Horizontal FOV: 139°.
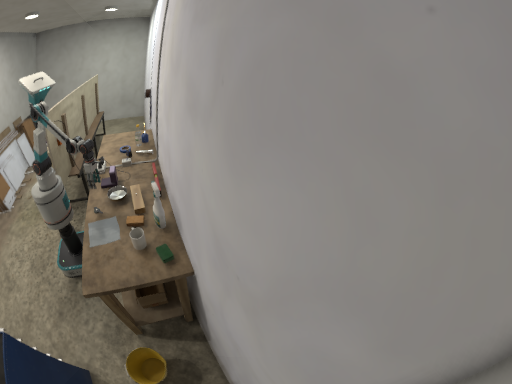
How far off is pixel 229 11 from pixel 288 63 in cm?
23.4

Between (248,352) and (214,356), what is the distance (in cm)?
113.4

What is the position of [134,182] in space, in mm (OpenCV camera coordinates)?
(-909, -71, 1397)

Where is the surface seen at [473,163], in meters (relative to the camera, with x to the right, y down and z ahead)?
(0.135, -0.018, 0.080)

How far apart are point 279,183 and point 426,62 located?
20.8 cm

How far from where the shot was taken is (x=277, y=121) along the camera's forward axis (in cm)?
24.6

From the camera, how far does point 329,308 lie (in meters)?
0.212

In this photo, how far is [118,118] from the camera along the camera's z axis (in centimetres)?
458.2

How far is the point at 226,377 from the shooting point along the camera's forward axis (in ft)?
3.738

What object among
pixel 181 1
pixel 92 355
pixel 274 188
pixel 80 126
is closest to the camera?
pixel 274 188

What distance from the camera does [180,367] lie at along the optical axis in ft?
3.695

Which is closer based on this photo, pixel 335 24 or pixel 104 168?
pixel 335 24

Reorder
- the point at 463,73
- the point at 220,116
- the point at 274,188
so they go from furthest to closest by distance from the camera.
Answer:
the point at 220,116, the point at 274,188, the point at 463,73

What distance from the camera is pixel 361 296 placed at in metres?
0.171

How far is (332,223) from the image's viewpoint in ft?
0.647

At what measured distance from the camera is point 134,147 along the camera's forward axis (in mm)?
1802

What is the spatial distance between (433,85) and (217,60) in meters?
0.394

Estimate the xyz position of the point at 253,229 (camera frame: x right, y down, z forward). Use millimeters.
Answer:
(-4, 62, 344)

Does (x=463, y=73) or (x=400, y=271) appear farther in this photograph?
(x=400, y=271)

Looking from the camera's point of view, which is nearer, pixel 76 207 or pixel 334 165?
pixel 334 165

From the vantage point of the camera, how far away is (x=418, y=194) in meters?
0.119

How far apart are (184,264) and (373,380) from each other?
0.981 m

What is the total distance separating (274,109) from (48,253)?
271.1cm
